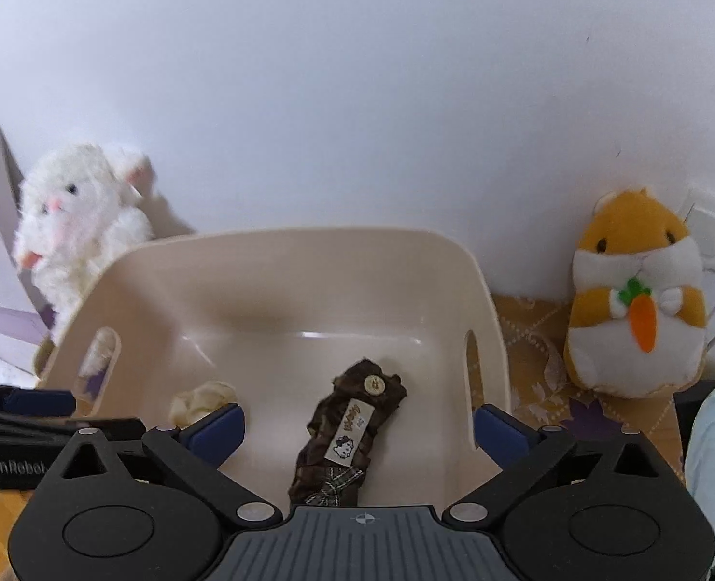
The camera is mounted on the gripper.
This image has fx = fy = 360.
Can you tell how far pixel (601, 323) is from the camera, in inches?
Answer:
The camera is 8.3 in from pixel (601, 323).
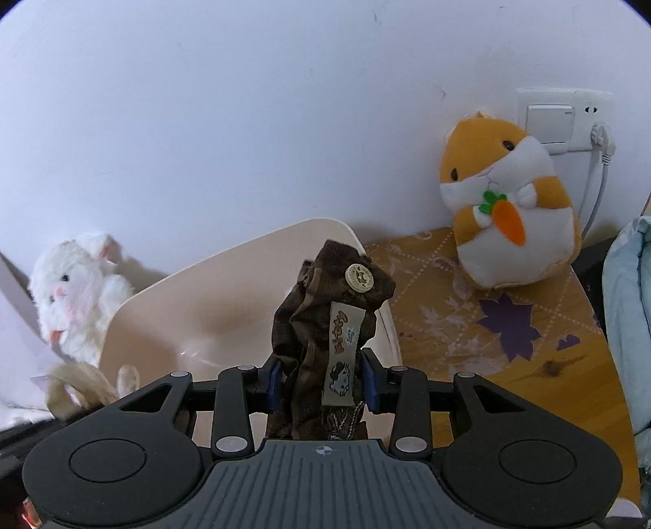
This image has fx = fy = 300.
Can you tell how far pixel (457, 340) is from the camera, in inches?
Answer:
The camera is 10.7 in from pixel (457, 340).
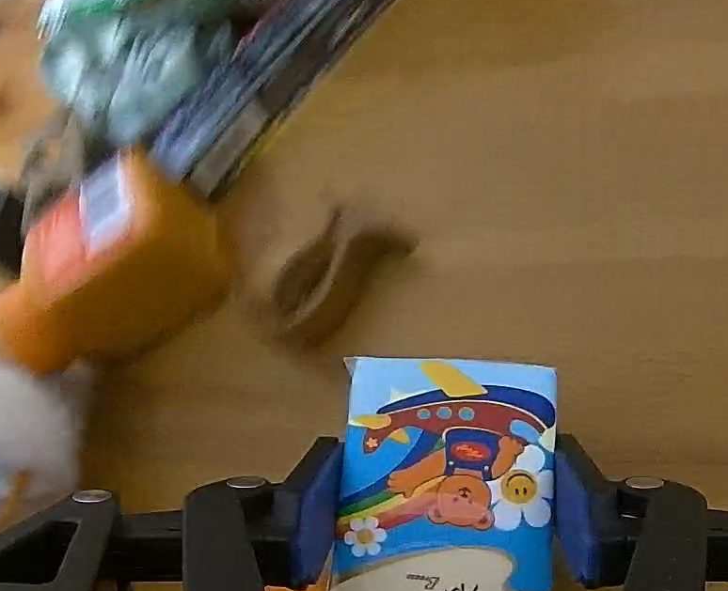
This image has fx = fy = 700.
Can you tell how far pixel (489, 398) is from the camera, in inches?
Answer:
The camera is 5.1 in from pixel (489, 398).
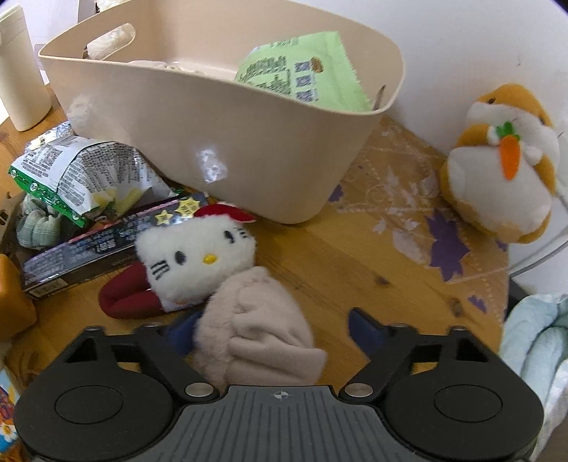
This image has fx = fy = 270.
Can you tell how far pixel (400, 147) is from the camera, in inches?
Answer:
The camera is 11.2 in from pixel (400, 147).
